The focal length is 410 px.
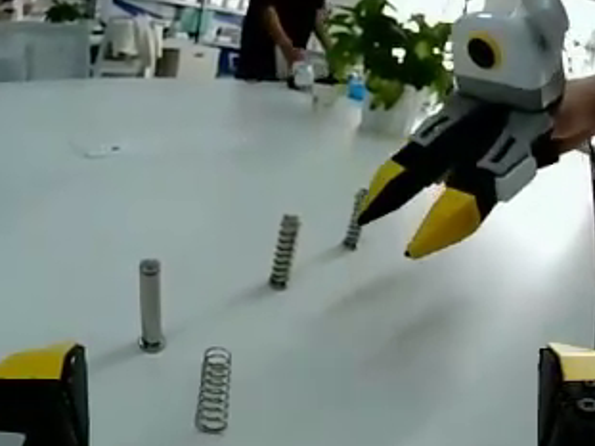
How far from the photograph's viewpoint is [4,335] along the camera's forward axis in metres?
0.19

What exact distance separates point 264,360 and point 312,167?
0.40m

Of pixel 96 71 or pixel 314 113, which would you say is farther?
pixel 96 71

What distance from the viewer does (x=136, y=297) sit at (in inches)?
10.12

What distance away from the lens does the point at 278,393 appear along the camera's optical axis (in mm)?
211

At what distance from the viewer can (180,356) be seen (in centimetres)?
22.0

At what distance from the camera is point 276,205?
0.44 meters

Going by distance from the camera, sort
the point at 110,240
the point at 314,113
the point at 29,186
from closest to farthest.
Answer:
1. the point at 110,240
2. the point at 29,186
3. the point at 314,113

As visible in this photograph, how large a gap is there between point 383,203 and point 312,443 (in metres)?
0.15

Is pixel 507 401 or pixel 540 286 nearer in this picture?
pixel 507 401

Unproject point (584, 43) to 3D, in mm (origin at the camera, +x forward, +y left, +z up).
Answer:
(3083, -2969, 1741)

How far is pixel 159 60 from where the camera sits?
2.86 m

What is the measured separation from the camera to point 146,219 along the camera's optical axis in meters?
0.36

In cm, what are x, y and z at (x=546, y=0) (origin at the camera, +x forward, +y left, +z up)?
(19.2, -15.9, 13.5)

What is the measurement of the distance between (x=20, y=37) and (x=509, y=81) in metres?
1.18

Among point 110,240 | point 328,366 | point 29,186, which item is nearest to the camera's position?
point 328,366

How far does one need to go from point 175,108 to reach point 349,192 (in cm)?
47.7

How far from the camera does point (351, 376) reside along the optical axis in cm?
23.3

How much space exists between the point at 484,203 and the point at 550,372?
0.15 meters

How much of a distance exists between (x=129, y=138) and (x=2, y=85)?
57.8 cm

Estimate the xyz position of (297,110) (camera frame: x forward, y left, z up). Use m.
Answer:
(1.044, -0.001, 0.298)

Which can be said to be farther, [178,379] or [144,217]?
[144,217]

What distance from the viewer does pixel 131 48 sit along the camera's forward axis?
95.31 inches
